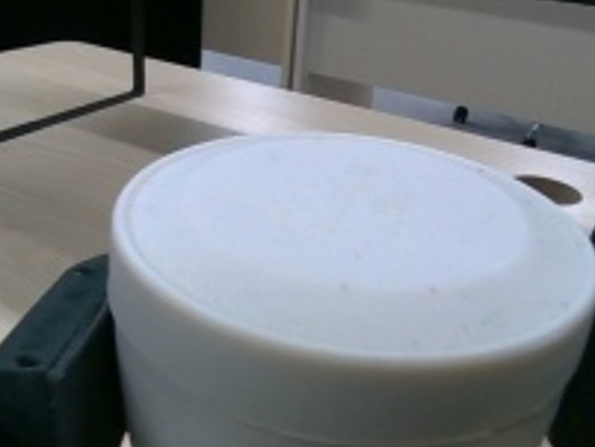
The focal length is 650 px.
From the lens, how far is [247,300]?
0.062m

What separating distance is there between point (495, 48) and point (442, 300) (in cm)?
157.6

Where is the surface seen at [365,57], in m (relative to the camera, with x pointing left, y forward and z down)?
(-0.175, 1.704, -0.429)

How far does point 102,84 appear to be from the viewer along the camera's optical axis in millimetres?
634

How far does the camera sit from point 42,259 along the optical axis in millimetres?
351

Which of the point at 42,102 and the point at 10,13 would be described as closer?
the point at 42,102

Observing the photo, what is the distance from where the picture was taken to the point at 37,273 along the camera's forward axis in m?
0.337

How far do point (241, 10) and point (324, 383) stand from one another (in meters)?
1.862

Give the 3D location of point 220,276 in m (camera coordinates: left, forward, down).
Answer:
(0.008, 0.065, 0.005)

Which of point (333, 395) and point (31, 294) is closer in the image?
point (333, 395)

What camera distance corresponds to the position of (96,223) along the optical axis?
0.397m

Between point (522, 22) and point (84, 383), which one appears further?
point (522, 22)

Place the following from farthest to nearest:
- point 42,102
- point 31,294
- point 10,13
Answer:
1. point 10,13
2. point 42,102
3. point 31,294

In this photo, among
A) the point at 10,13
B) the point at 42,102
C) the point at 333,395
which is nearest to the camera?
the point at 333,395

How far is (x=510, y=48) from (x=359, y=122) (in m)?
1.045

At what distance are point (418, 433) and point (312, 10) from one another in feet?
5.826

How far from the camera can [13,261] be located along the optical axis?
34.6 cm

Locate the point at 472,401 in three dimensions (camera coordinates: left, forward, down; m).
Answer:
(-0.016, 0.060, 0.017)

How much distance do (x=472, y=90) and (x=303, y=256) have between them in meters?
1.609

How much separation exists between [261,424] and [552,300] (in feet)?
0.105

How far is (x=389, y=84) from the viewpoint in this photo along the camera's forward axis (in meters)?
1.696

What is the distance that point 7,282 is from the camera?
0.327 metres

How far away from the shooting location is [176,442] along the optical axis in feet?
0.224
